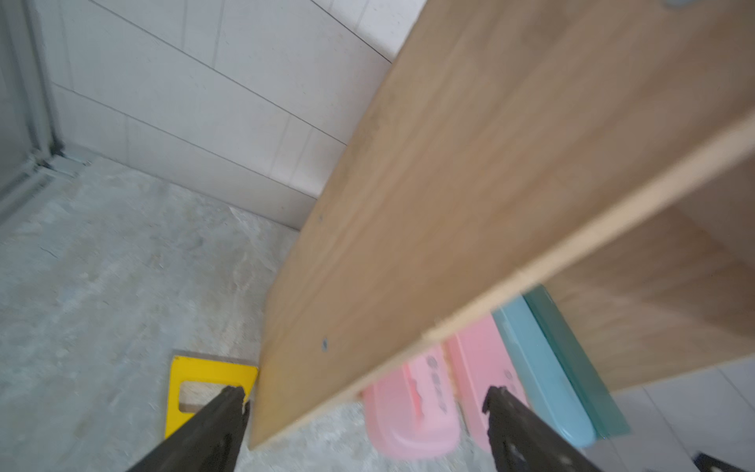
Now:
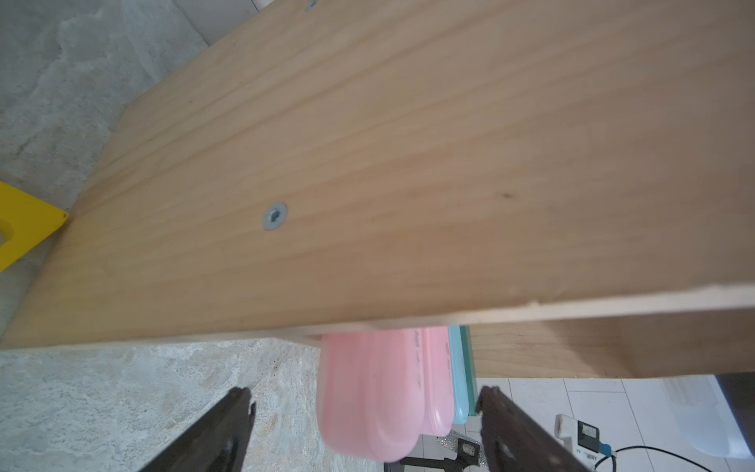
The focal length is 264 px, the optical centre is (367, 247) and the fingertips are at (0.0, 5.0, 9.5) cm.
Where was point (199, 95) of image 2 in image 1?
[292, 280]
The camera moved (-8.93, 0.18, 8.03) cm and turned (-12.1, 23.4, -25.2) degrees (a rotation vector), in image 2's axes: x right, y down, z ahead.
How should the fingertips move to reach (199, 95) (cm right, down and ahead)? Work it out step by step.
Same point in image 1: (292, 280)
Lens distortion: small, but non-square pixels can throw off triangulation
Estimated depth ≈ 17.1 cm
Right of the camera ≈ -10.8 cm
Down from the camera ≈ -9.3 cm
From the fingertips = (right, down, depth) - fingertips = (-10.8, -9.3, 17.1) - (0.0, 5.0, 9.5) = (-10.8, -14.3, 7.6) cm
Is that point where the fingertips would close? no
